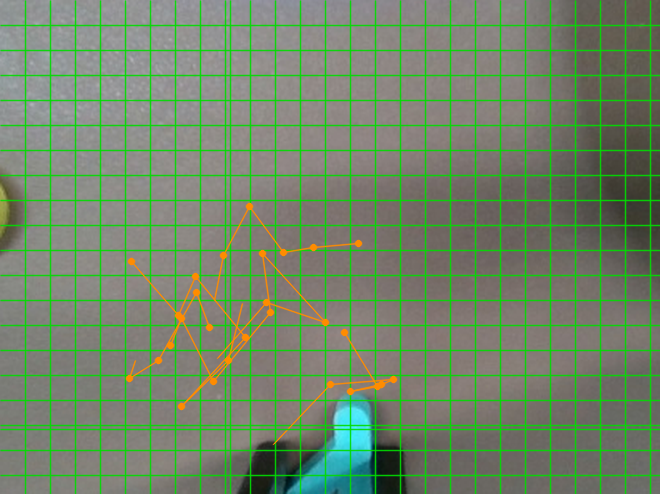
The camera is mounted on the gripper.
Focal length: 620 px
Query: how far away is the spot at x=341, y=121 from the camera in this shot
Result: Along the camera's viewing axis, the spot at x=341, y=121 is 0.142 meters out.
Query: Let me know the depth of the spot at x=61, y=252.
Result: The depth at the spot at x=61, y=252 is 0.152 meters.
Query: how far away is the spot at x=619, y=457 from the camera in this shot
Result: From the lens, the spot at x=619, y=457 is about 0.152 meters away.
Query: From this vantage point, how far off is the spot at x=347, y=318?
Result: Seen from the camera, the spot at x=347, y=318 lies at a depth of 0.150 meters.
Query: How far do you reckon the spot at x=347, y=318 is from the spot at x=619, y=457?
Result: The distance separating the spot at x=347, y=318 and the spot at x=619, y=457 is roughly 0.078 meters.
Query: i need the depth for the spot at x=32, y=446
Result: Relative to the camera, the spot at x=32, y=446 sits at a depth of 0.161 meters.
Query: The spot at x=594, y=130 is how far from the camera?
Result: By my estimate, the spot at x=594, y=130 is 0.138 meters from the camera.
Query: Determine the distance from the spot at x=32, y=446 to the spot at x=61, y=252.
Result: Between the spot at x=32, y=446 and the spot at x=61, y=252, the distance is 0.052 meters.
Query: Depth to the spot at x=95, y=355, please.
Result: The depth of the spot at x=95, y=355 is 0.156 meters.
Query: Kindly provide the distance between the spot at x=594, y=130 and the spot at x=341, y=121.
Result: Measured in 3D, the distance from the spot at x=594, y=130 to the spot at x=341, y=121 is 0.058 meters.
